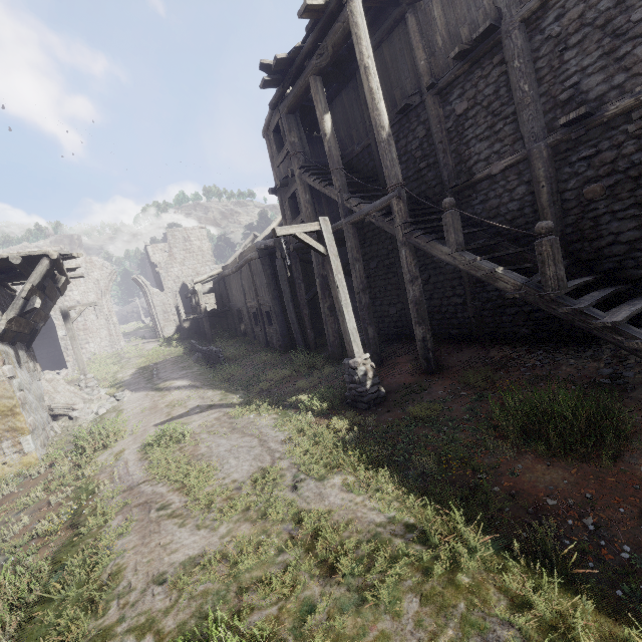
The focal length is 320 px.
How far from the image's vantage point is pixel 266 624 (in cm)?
317

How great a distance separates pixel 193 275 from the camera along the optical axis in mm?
35250

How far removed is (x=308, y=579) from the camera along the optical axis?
3.62 m

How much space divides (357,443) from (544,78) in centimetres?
892

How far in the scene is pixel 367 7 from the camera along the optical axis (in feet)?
30.6

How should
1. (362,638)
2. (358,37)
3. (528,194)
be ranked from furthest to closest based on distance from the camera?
(358,37) → (528,194) → (362,638)

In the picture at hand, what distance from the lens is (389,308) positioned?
13.1m

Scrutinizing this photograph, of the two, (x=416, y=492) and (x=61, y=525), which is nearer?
(x=416, y=492)

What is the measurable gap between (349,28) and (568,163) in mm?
6726

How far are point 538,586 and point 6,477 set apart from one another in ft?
40.4

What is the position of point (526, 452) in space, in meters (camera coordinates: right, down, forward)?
(3.16, 2.03, 4.95)

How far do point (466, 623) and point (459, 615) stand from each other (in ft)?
0.26

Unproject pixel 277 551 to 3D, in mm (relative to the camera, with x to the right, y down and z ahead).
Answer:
(-555, 2930, 4086)

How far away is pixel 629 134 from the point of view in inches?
245

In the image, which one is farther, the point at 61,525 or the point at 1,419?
the point at 1,419

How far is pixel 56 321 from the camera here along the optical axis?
25.1 m

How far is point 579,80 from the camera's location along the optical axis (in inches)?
262

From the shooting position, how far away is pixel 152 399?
13031 mm

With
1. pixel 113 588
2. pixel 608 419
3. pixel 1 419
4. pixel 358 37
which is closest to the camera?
pixel 113 588

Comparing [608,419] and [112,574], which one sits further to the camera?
[608,419]

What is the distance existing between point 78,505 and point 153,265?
34.3m

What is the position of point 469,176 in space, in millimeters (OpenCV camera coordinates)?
(4126, -4015, 8891)

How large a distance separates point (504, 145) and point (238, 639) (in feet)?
34.6
